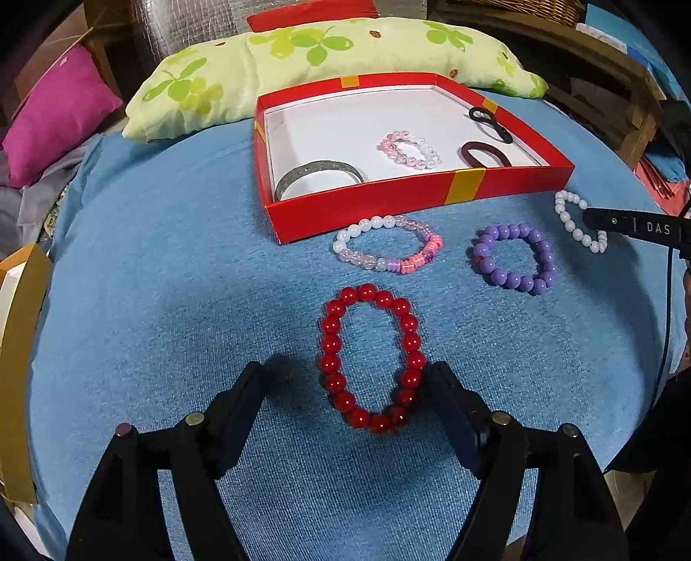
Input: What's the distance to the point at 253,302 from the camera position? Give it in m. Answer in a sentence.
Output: It's roughly 0.140 m from the lens.
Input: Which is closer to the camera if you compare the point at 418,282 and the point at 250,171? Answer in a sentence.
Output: I'd say the point at 418,282.
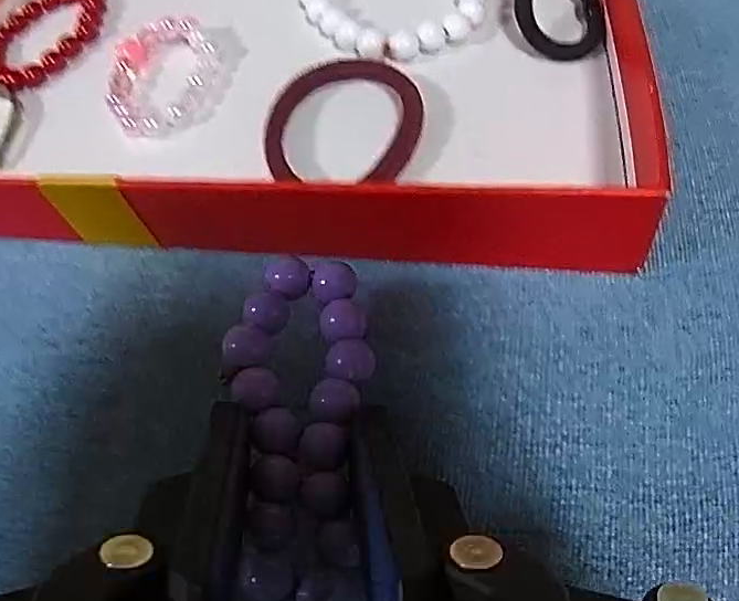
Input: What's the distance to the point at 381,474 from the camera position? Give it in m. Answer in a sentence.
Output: It's roughly 0.098 m from the lens.
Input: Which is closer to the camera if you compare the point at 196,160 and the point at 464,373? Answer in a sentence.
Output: I'd say the point at 464,373.
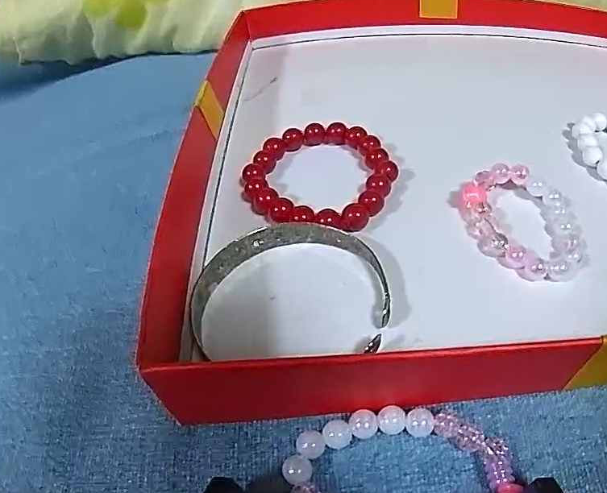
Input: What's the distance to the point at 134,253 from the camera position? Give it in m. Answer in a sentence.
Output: It's roughly 0.189 m from the lens.
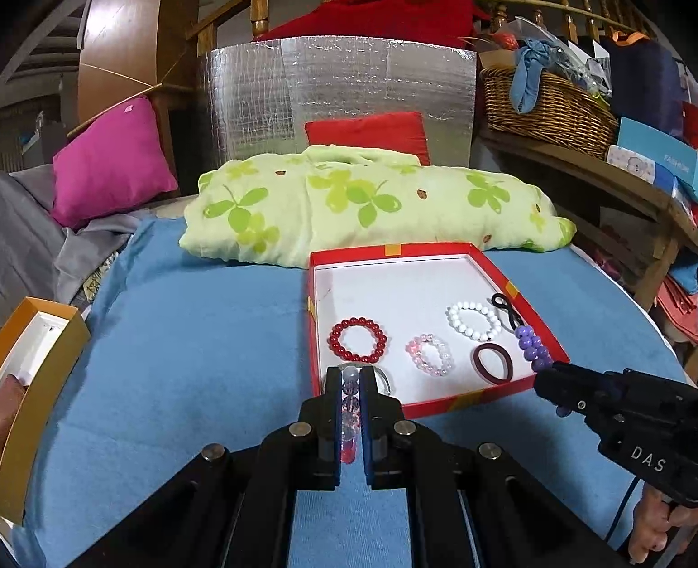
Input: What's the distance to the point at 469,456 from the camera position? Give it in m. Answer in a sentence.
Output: It's roughly 0.065 m from the lens.
